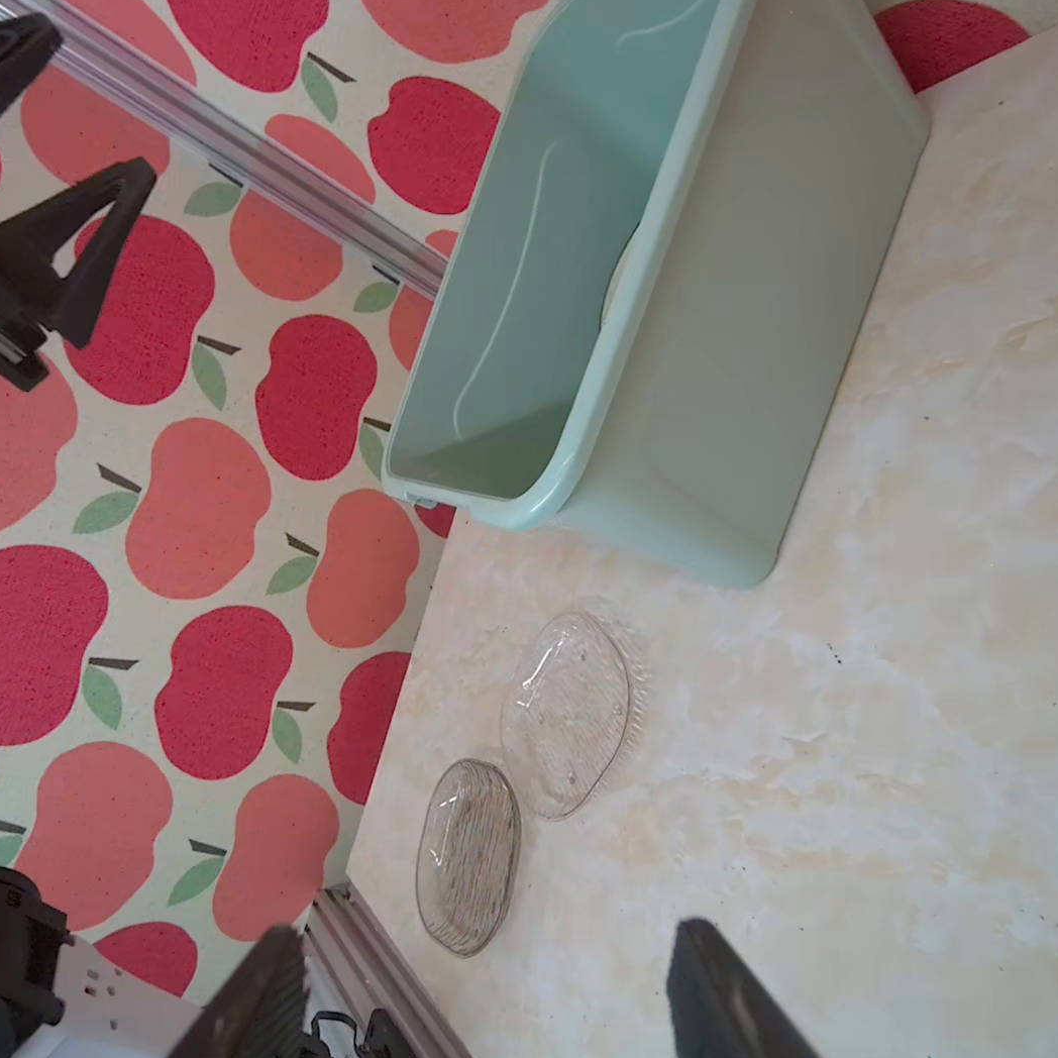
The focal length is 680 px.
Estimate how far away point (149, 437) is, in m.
0.72
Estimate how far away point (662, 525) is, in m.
0.38
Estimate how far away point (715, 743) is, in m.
0.43
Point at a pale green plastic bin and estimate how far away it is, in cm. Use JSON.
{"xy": [712, 130], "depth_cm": 32.3}
